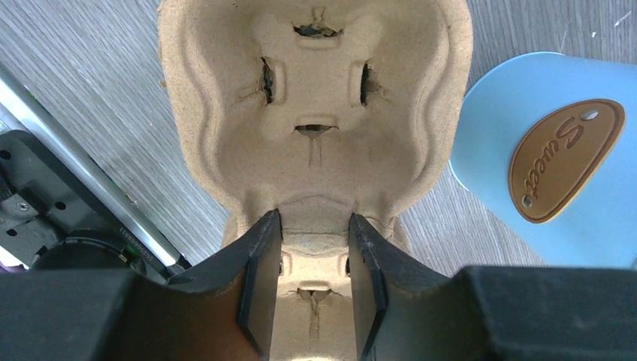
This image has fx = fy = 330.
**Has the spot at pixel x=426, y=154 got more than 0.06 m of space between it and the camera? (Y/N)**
Y

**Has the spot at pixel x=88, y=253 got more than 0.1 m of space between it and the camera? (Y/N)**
Y

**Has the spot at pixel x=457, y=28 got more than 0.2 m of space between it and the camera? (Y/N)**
N

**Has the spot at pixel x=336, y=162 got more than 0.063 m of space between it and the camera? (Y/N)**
Y

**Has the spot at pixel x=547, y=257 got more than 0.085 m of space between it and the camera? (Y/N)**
Y

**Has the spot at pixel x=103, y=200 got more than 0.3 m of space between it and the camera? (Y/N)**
N

